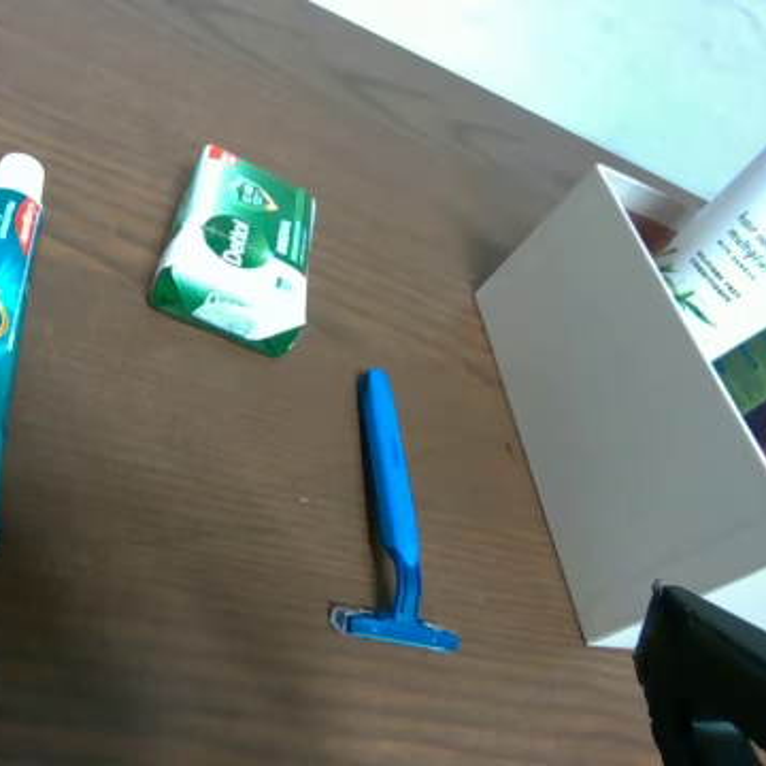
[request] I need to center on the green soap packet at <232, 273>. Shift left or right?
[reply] Left
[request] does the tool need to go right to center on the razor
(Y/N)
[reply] Y
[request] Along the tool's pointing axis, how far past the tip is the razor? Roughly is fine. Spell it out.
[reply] Ninety-one millimetres
